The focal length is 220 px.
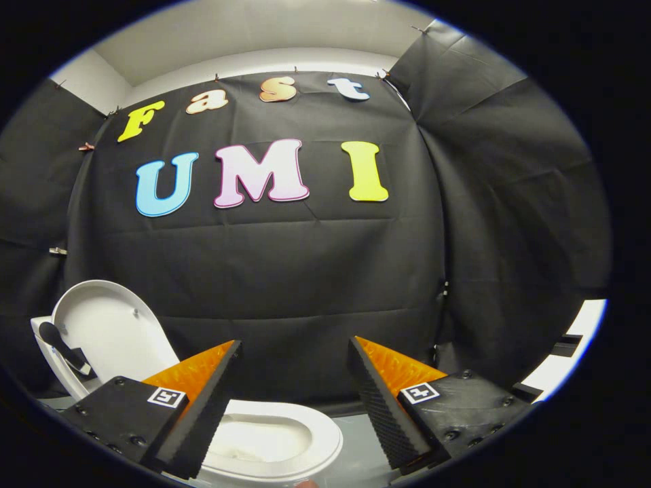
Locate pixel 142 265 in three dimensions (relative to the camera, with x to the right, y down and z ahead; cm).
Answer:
(-74.0, 9.7, 65.5)

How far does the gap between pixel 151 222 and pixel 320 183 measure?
0.704 metres

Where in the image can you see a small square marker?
(420,392)

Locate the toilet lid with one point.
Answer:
[108,332]

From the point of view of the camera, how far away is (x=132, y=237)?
649mm

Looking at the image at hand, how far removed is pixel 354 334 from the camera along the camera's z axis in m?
0.776

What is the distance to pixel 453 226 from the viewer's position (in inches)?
31.35

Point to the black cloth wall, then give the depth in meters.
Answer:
(274, 271), 0.742 meters

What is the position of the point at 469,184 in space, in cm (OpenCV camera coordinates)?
(58.6, -27.0, 69.7)

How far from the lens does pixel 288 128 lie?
793 mm

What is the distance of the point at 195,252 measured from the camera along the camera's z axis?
0.701m

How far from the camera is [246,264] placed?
729 millimetres

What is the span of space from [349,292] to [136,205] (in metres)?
0.979

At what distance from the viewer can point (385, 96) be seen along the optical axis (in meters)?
0.880

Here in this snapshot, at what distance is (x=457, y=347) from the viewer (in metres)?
0.710

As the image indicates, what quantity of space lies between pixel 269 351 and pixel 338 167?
85.5 centimetres

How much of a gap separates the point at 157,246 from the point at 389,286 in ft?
3.030
